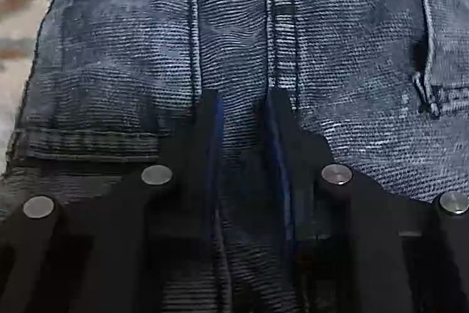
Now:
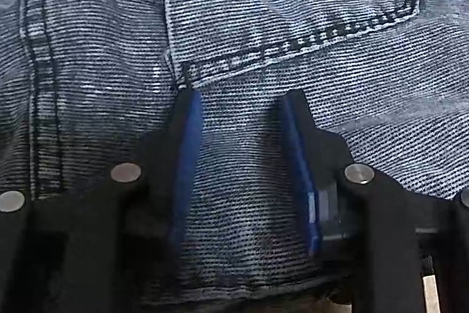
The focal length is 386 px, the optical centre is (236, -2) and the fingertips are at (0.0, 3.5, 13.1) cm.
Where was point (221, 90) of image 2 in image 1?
[463, 117]
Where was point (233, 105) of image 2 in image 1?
out of view
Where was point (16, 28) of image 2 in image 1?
[257, 64]
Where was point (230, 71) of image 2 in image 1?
out of view
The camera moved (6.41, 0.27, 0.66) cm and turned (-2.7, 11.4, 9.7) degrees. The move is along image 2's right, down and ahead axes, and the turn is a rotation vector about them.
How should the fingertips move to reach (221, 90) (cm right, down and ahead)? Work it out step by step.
Same point in image 1: (463, 117)
Lens distortion: too large to triangulate
Depth by eye ≈ 11.6 cm
Right of the camera = (x - centre x) × depth / focal length = (221 - 236) × 11.6 / 386 = -0.5 cm
Down from the camera = (y - centre y) × depth / focal length = (90 - (-2)) × 11.6 / 386 = 2.8 cm
From the fingertips = (right, down, depth) - fingertips = (-0.5, 2.8, 11.6) - (0.0, 3.5, 13.1) = (-0.5, -0.7, -1.5) cm
Between the fingers? maybe
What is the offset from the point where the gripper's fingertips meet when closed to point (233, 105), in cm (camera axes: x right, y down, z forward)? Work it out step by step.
Same point in image 1: out of view, so can't triangulate
Depth by eye ≈ 11.3 cm
Right of the camera = (x - centre x) × depth / focal length = (233 - 236) × 11.3 / 386 = -0.1 cm
Down from the camera = (y - centre y) × depth / focal length = (105 - (-2)) × 11.3 / 386 = 3.1 cm
From the fingertips = (right, down, depth) - fingertips = (-0.1, 3.1, 11.3) - (0.0, 3.5, 13.1) = (-0.1, -0.4, -1.8) cm
Between the fingers? yes
